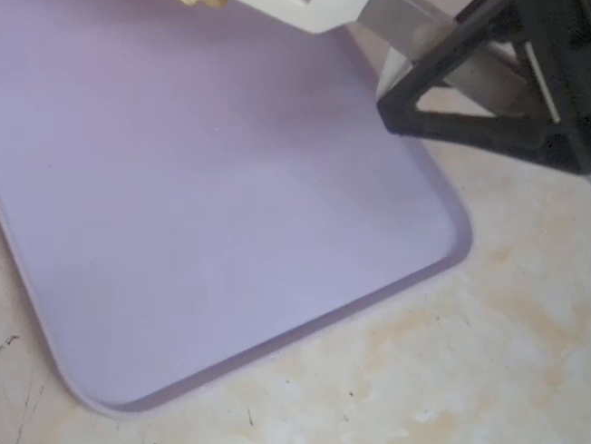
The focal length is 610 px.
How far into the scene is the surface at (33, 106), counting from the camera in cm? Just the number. 31.2
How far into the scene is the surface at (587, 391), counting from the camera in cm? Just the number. 40.8
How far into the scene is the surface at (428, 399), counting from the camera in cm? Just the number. 35.2
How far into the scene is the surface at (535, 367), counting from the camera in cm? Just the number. 39.8
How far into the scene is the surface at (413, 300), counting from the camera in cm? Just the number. 37.8
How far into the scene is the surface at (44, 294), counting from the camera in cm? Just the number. 27.1
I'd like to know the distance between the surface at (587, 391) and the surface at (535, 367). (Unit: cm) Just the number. 3.4
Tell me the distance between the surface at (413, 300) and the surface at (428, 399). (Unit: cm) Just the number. 5.3
